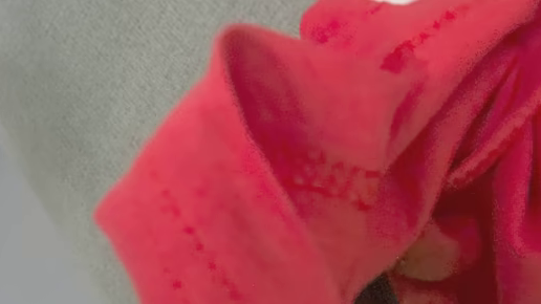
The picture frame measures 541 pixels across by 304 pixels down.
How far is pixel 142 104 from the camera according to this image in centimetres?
24.6

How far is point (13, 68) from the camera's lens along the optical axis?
321mm

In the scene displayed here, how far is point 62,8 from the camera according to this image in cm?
29.6

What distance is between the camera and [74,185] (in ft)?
0.90
